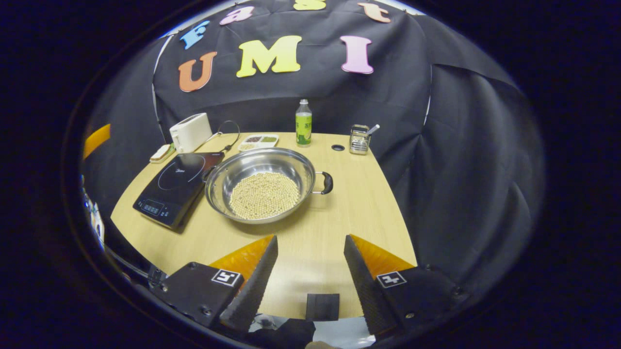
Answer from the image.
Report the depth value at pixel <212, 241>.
~0.264 meters

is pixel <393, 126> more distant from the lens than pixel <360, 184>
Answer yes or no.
yes

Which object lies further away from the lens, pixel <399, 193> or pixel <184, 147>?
pixel <399, 193>

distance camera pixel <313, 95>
~0.710 meters

